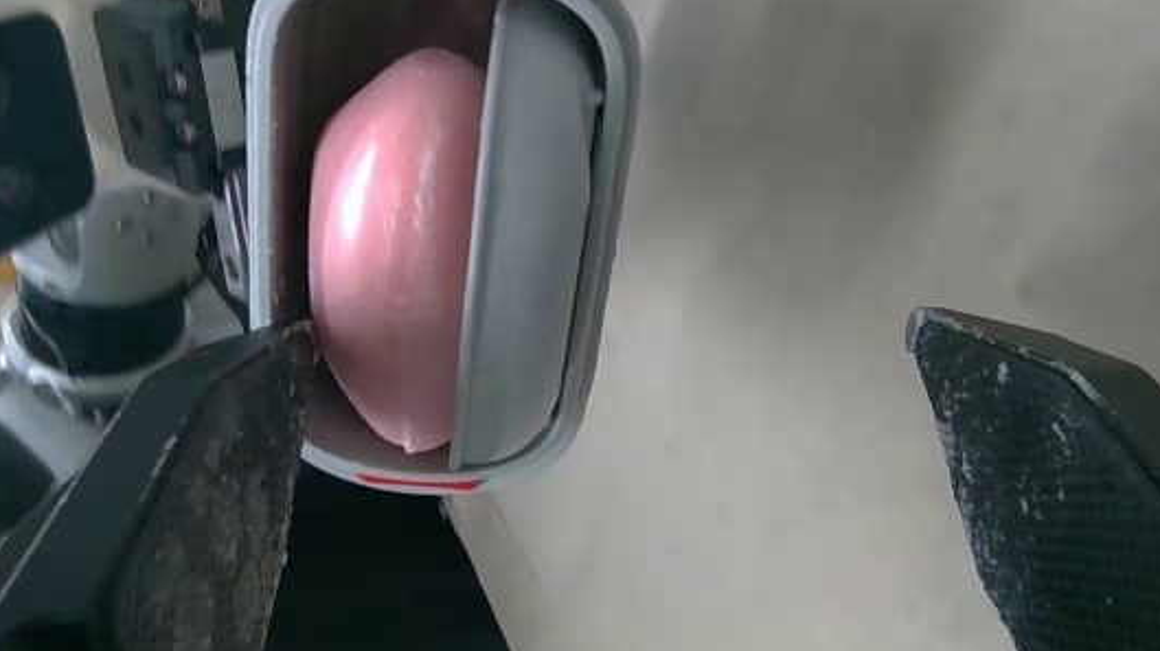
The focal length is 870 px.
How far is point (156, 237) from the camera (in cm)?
28.3
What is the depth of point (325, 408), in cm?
10.4
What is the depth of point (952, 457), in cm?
9.4
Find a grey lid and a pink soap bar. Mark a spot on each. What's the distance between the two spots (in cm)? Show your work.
Grey lid: pixel (531, 235), depth ≈ 8.9 cm
Pink soap bar: pixel (391, 244), depth ≈ 8.9 cm
Offset across the image ≈ 1.5 cm
Depth offset = 8.9 - 8.9 = 0.0 cm
Straight-line distance = √(offset across the image² + depth offset²) = √(1.5² + 0.0²) = 1.5 cm
